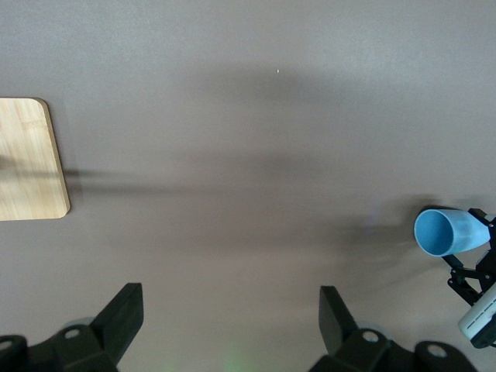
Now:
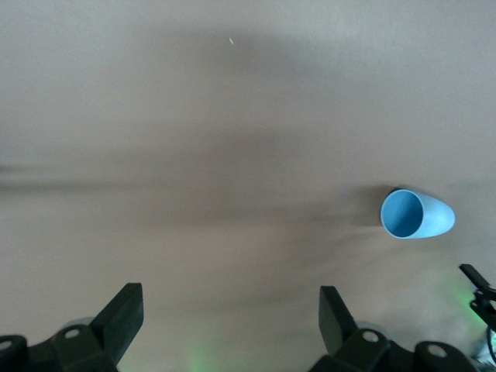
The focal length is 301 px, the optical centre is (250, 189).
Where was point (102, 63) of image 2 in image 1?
[171, 91]
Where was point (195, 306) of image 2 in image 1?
[234, 315]
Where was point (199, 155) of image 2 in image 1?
[245, 169]
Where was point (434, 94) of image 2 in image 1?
[463, 116]
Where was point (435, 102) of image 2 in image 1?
[464, 123]
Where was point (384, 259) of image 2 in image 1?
[420, 278]
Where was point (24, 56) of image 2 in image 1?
[113, 87]
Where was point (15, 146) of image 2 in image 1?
[96, 159]
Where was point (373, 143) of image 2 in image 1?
[405, 161]
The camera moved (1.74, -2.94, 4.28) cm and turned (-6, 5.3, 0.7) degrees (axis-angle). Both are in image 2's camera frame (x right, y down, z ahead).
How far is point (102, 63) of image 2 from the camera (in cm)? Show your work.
In image 1: (171, 91)
Lens distortion: small
With the camera's turn undone = (171, 91) rotated by (6, -5.3, -0.7) degrees = (135, 52)
Parallax in x = 135 - 102 = 33 px
Pixels from centre = 135 - 250 = -115 px
Depth = (focal length * move right - pixels from centre * move ahead) / parallax = (301 * 1.74 - (-115) * 4.28) / 33 = (523.74 - (-492.2)) / 33 = 1015.94 / 33 = 30.8 cm
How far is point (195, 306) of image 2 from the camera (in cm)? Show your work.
In image 1: (234, 315)
Lens distortion: small
With the camera's turn undone = (234, 315) rotated by (6, -5.3, -0.7) degrees = (208, 281)
Parallax in y = 281 - 306 = -25 px
Pixels from centre = 281 - 189 = 92 px
Depth = (focal length * move down - pixels from centre * move ahead) / parallax = (301 * (-2.94) - 92 * 4.28) / (-25) = (-884.94 - 393.76) / (-25) = -1278.7 / (-25) = 51.1 cm
